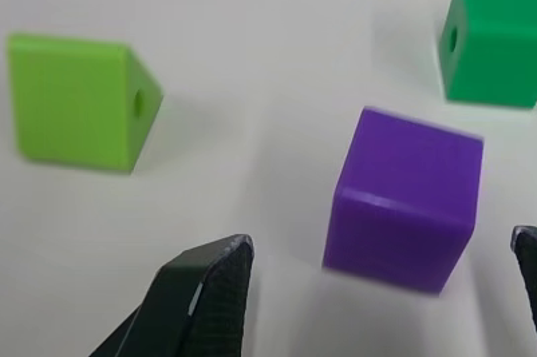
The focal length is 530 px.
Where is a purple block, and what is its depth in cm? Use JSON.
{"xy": [405, 199], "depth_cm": 11.1}
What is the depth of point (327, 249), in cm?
12.6
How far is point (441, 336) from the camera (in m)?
0.123
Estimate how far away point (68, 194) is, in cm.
13.9
